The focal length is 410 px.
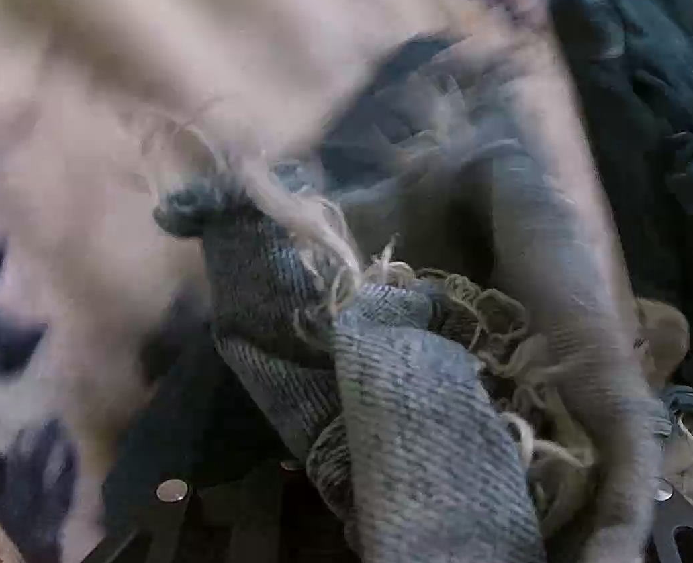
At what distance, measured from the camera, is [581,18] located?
43.8cm

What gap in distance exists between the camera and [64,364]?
0.552 feet

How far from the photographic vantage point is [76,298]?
6.88 inches

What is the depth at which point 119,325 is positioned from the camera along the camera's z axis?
0.624 ft

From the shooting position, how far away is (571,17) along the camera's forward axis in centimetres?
44.0

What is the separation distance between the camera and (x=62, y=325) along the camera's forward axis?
169 mm

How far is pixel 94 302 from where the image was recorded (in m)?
0.181

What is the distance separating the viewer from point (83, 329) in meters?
0.176

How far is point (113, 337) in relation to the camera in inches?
7.39
